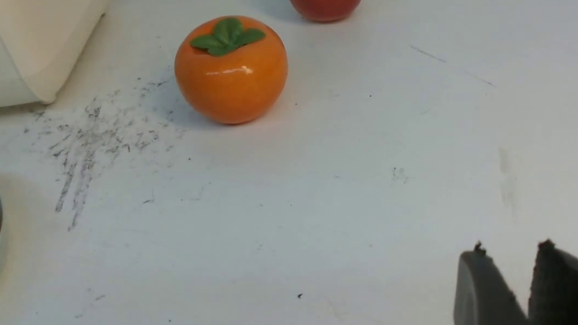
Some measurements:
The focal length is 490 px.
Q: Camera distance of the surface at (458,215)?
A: Looks like 0.28m.
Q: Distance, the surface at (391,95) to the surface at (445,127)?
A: Around 0.05m, point to point.
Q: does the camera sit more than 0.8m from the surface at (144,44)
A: no
